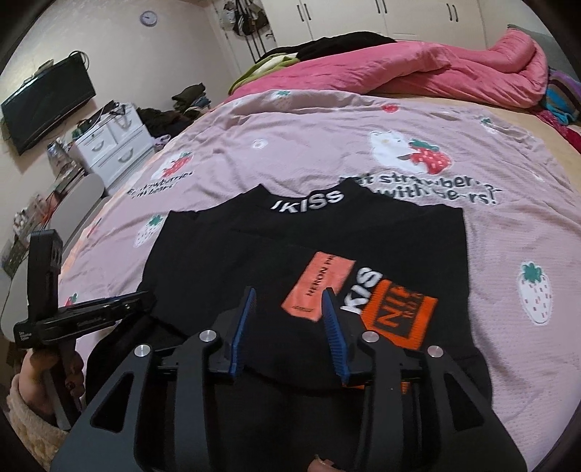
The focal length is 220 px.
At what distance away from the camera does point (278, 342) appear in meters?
0.17

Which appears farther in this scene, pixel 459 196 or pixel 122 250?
pixel 122 250

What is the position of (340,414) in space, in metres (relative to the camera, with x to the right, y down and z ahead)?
(0.037, 0.126, 0.119)

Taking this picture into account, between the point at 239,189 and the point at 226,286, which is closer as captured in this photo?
the point at 226,286

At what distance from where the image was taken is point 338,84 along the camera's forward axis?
21.10 inches

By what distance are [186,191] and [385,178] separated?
0.35 metres

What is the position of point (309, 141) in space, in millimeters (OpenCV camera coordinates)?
(40, -191, 407)

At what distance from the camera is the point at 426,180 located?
0.26 metres

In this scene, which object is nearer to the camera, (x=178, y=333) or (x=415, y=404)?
(x=415, y=404)

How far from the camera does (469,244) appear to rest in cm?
18.3

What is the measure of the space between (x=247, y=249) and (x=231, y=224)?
0.178ft

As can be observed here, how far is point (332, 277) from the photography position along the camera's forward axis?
19.8 centimetres

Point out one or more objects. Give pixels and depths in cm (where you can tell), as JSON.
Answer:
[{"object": "salmon label", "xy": [320, 287]}, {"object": "orange cuff", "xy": [399, 316], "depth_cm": 14.8}]

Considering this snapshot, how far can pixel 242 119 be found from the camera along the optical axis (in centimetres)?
55.0

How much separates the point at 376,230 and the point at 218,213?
0.21m

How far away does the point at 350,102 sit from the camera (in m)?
0.53

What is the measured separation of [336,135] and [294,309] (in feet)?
1.17

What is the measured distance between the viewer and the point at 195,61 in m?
1.91
